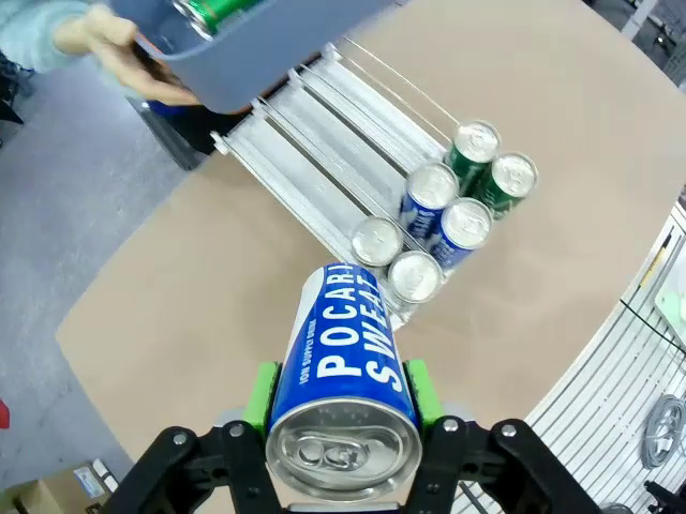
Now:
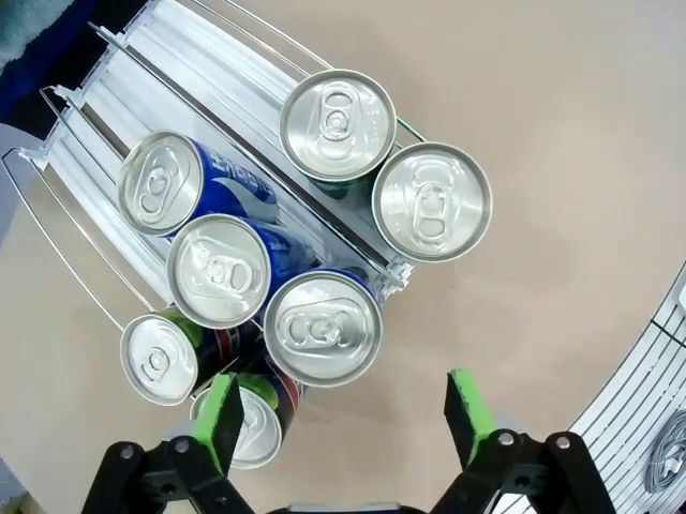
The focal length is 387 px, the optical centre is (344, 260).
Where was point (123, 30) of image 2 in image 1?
[301, 74]
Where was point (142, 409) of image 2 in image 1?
[285, 329]
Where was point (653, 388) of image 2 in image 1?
[641, 371]
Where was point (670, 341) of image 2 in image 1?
[652, 333]
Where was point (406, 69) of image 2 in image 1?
hidden
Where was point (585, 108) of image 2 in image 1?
[581, 160]
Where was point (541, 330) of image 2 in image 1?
[558, 285]
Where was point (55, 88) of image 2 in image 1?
[252, 98]
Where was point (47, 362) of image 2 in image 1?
[196, 294]
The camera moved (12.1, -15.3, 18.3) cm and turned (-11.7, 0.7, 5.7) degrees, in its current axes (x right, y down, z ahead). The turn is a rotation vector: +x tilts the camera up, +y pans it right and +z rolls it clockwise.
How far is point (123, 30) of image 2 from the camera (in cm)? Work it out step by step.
Same point in image 1: (301, 74)
Lens distortion: too large to triangulate
Depth ≈ 30.4 cm
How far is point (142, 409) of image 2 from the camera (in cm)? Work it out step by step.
Same point in image 1: (285, 329)
Lens distortion: too large to triangulate
Depth ≈ 32.8 cm
